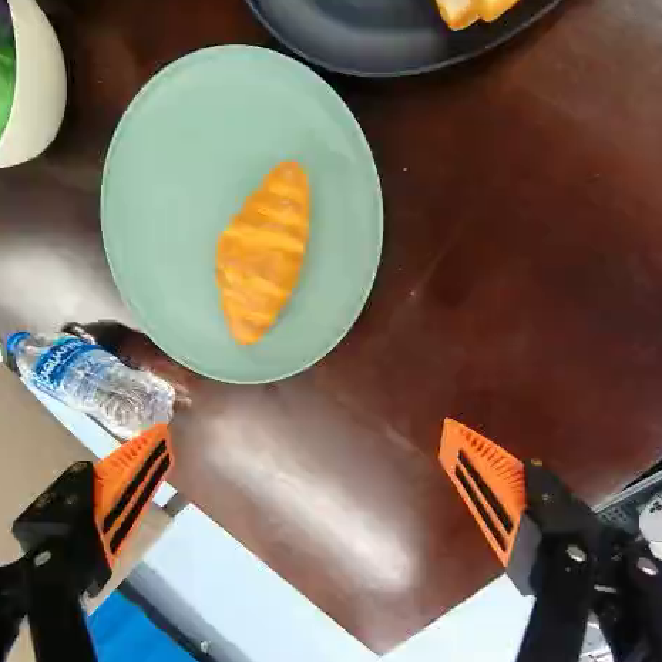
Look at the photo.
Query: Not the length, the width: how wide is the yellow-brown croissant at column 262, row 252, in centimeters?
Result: Close to 6.6cm.
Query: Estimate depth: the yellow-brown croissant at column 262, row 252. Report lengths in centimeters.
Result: Around 24.3cm.
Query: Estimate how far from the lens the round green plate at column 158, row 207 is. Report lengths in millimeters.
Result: I'd estimate 301mm.
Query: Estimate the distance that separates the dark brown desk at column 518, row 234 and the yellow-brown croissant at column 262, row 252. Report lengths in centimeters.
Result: About 17.4cm apart.
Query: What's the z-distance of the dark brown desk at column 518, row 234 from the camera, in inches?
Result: It's about 8.9in away.
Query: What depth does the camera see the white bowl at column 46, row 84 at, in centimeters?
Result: Depth: 27.1cm.
